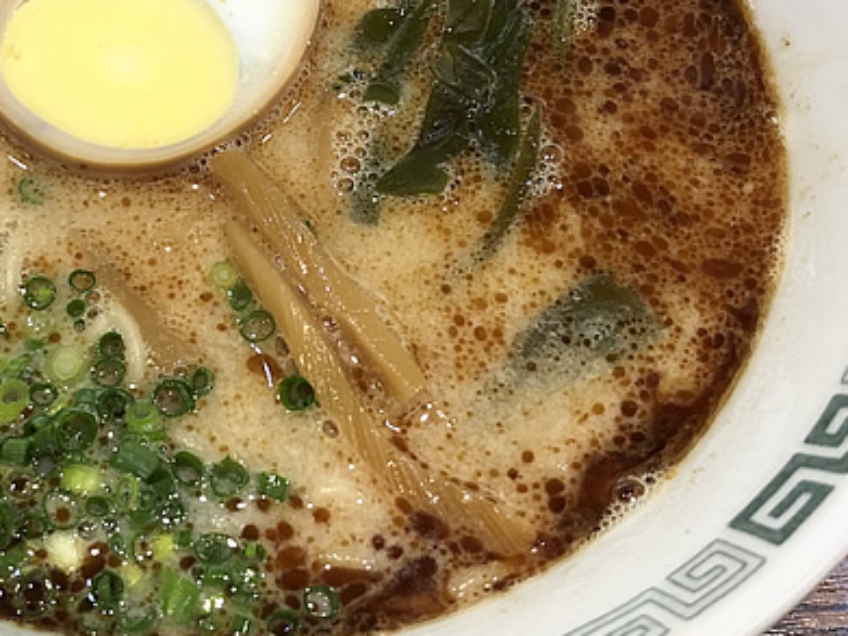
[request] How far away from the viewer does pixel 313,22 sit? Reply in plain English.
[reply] The distance from the camera to pixel 313,22 is 25.3cm.
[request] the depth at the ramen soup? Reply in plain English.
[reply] The distance from the camera to the ramen soup is 24.3cm.
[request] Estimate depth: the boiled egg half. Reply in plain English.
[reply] The boiled egg half is at a depth of 25.0cm.
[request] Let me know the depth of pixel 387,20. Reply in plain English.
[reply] The range from the camera to pixel 387,20 is 25.7cm.
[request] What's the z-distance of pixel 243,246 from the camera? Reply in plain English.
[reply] Measured from the camera, pixel 243,246 is 23.3cm away.
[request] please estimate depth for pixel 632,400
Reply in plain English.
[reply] Relative to the camera, pixel 632,400 sits at a depth of 22.3cm.
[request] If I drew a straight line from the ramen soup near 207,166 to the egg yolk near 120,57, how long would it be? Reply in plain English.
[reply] Taking depth into account, the ramen soup near 207,166 and the egg yolk near 120,57 are 2.2cm apart.
